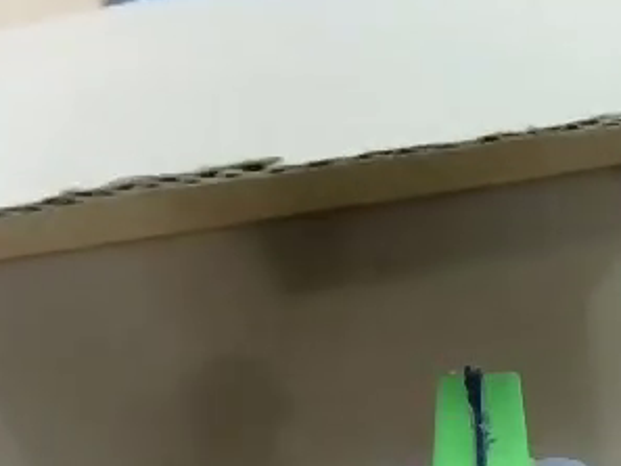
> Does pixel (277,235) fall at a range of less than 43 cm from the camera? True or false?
true
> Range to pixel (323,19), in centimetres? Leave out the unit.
17.0
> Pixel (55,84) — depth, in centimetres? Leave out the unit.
16.3
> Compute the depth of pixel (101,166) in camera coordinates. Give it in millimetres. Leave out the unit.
120
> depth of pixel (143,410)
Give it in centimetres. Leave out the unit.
25.3
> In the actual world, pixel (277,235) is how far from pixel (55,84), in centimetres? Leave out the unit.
14.2
